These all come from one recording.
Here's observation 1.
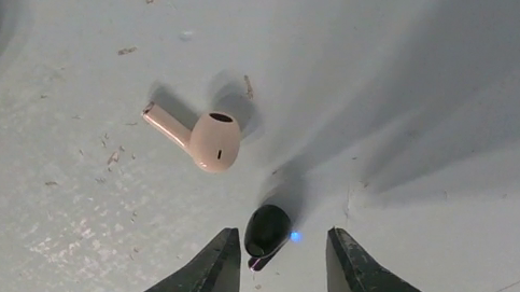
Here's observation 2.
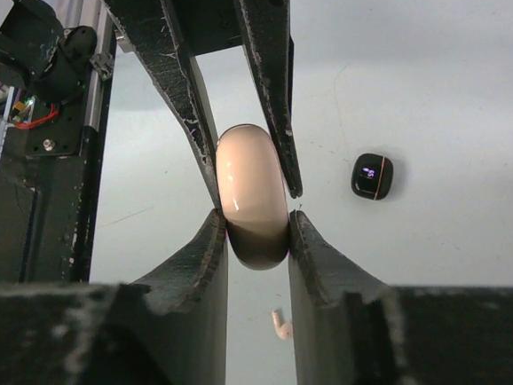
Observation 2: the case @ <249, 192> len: 0.052 metres.
